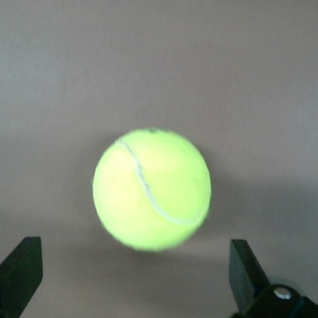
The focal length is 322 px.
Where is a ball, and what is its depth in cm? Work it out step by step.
Location: (151, 190)
Edge pixels: (151, 129), (151, 251)
Size in the image = 251 - 129 = 122 px
True size ~ 6.9 cm
Distance from the camera = focal length * true size / size in the image = 322 * 6.9 / 122 = 18.2 cm
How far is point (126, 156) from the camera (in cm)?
17.7
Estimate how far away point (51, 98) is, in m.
0.216
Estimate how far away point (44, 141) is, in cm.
21.5
